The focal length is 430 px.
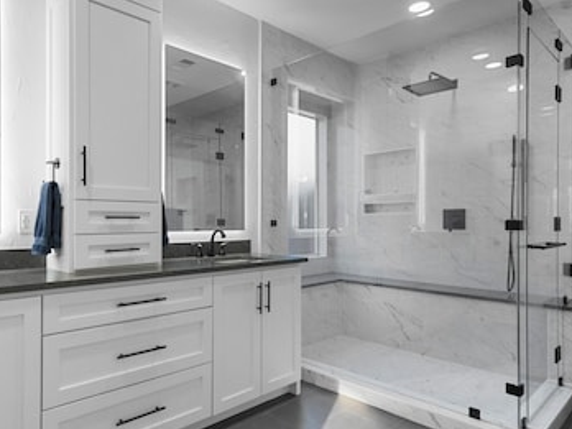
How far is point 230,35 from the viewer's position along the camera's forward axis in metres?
3.27

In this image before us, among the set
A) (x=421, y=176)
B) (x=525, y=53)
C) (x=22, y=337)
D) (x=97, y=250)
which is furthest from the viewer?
(x=421, y=176)

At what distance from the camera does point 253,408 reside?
2.57 metres

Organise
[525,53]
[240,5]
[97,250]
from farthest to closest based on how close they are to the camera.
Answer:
[240,5] > [525,53] > [97,250]

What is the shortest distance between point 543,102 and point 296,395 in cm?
237

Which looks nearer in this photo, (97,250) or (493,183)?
(97,250)

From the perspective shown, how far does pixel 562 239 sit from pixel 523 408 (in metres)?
1.31

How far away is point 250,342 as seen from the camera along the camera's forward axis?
248 cm

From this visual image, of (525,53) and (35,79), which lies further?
(525,53)

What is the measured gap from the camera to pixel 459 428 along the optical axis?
2.38 meters

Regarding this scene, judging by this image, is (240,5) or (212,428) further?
(240,5)

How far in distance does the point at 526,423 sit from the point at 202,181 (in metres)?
2.33

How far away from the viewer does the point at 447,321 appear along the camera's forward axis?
141 inches

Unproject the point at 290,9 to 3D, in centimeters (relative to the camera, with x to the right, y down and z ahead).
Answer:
(1, -155, 333)

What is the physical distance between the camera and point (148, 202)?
7.62ft

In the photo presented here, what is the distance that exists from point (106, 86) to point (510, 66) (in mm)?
2436

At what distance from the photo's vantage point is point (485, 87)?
346 cm

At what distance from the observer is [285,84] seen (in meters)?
3.67

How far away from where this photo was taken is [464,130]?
11.9ft

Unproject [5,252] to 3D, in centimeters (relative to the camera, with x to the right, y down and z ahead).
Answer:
(-140, 19, 199)

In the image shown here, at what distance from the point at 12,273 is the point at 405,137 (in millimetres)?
3160

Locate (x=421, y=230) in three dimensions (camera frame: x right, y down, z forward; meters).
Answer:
(1.10, 0.14, 3.84)

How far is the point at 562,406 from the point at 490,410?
1.54 feet
